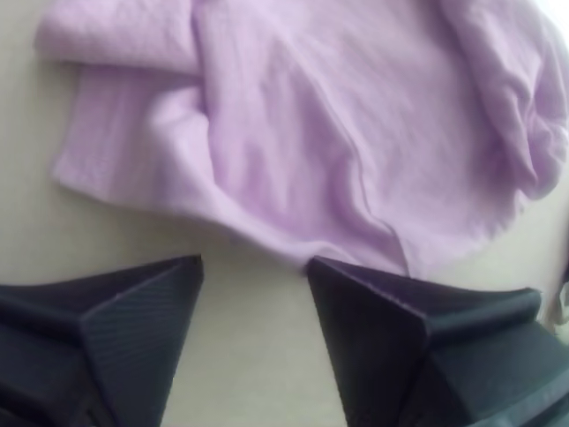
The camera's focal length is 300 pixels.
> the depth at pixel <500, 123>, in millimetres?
121 mm
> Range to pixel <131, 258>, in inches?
4.7 in
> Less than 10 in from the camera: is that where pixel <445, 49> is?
yes
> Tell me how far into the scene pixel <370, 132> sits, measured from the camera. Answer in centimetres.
13.0 cm
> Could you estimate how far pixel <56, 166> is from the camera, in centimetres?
10.5 cm
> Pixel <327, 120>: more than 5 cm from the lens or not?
yes
